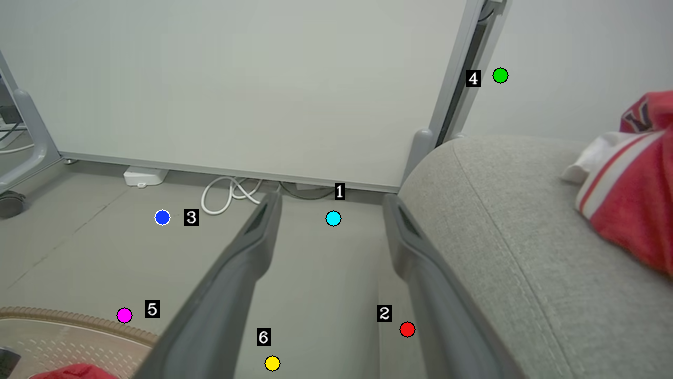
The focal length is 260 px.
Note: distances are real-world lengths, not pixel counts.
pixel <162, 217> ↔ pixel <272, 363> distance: 436 millimetres
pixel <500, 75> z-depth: 498 millimetres
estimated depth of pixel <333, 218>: 667 millimetres
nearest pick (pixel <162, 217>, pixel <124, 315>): Pixel <124, 315>
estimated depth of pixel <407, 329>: 226 millimetres
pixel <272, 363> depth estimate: 391 millimetres
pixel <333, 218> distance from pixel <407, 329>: 448 millimetres
